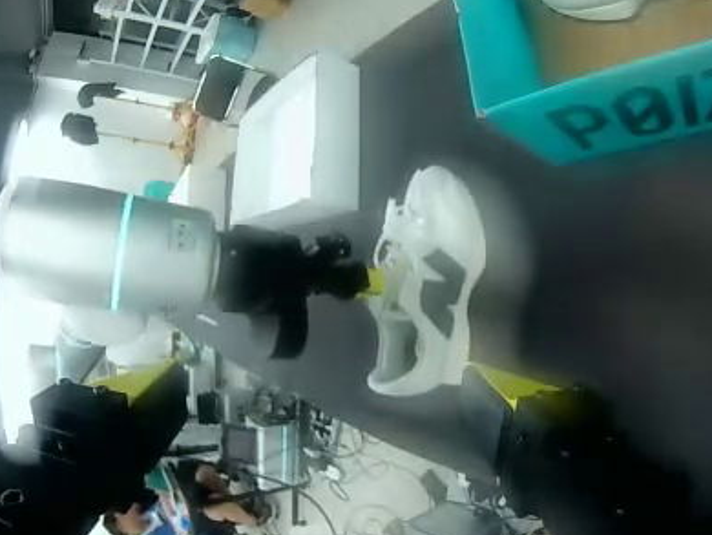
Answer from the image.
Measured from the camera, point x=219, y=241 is 30.5 centimeters away.
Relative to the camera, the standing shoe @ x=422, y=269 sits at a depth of 44.0 centimeters.
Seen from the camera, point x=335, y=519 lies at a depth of 190.2 centimeters.
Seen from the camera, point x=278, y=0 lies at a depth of 263.0 centimeters.
